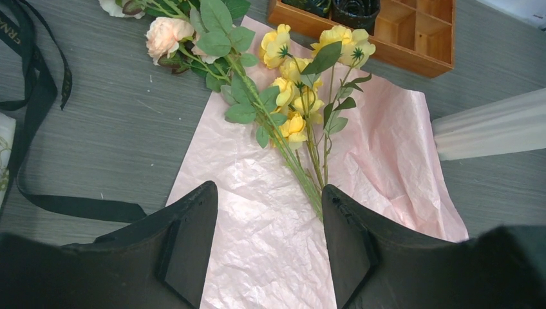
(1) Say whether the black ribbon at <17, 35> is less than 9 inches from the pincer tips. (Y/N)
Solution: N.
